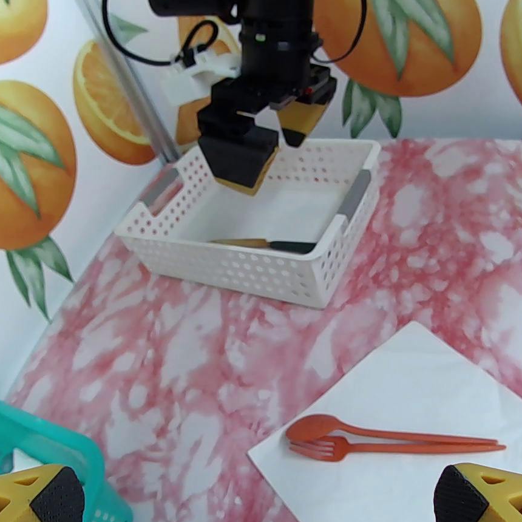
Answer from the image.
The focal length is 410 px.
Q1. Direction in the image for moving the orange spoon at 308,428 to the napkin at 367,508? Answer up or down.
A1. down

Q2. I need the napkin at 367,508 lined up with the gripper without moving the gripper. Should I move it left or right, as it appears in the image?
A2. left

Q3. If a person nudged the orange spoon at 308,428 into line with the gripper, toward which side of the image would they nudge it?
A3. left

